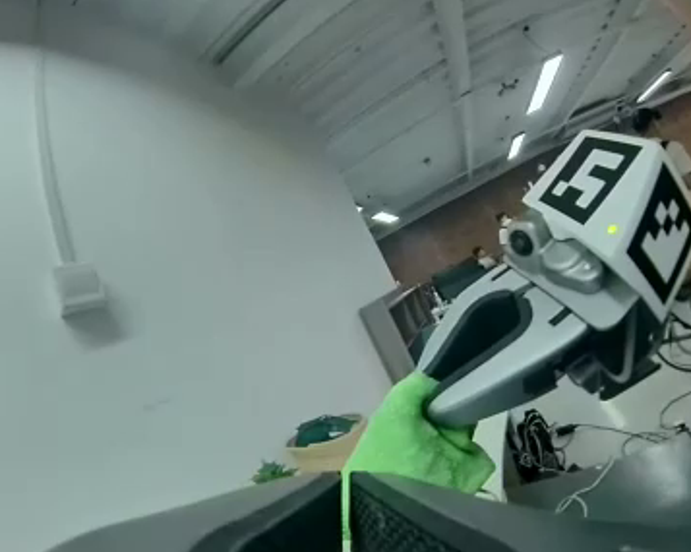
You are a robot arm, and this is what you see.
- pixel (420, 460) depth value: 0.13 meters.
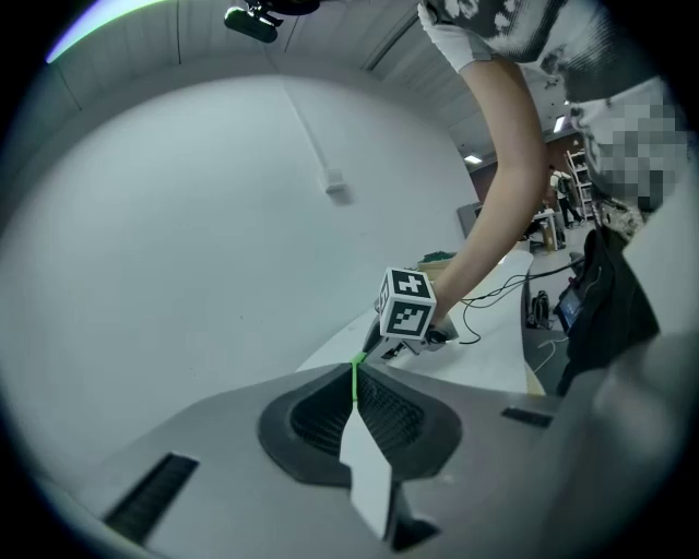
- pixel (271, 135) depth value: 0.53 meters.
